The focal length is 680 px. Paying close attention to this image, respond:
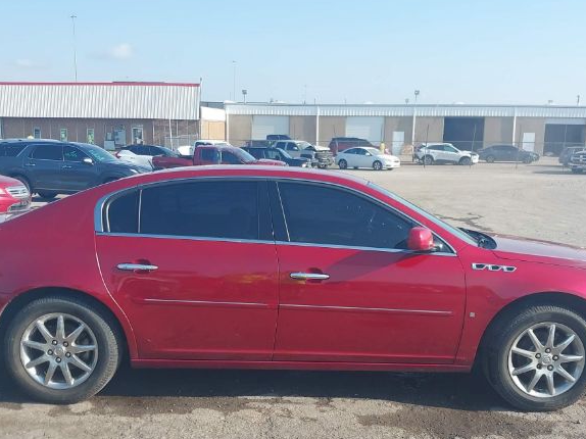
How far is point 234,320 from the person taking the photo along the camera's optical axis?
451 cm

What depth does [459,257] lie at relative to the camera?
4581 millimetres

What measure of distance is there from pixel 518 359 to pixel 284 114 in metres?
61.4

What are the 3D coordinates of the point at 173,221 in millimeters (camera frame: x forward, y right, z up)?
(4684, -821, -12)

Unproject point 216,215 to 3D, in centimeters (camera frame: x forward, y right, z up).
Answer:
(469, -52, 2)

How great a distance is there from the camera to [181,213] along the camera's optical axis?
471 centimetres

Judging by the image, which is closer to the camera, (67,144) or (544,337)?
(544,337)

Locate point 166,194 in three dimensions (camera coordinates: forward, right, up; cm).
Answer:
(476, -88, 17)

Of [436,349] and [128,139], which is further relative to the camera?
[128,139]

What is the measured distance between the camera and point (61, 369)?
455 cm

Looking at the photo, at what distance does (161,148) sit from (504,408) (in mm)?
33223

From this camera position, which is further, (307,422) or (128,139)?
(128,139)

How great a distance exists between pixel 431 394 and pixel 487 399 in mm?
394

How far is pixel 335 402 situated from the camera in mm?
4670

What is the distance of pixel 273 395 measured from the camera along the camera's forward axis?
4783 mm

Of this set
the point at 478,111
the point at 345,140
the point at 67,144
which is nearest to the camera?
the point at 67,144

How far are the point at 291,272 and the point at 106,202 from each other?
4.53 feet

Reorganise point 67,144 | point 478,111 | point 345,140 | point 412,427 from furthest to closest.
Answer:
point 478,111 > point 345,140 > point 67,144 > point 412,427

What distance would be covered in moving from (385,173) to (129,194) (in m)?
35.0

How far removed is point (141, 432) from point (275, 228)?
1.58 m

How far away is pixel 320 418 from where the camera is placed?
4402 millimetres

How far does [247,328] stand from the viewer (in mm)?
4517

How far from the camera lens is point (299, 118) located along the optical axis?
64858 millimetres
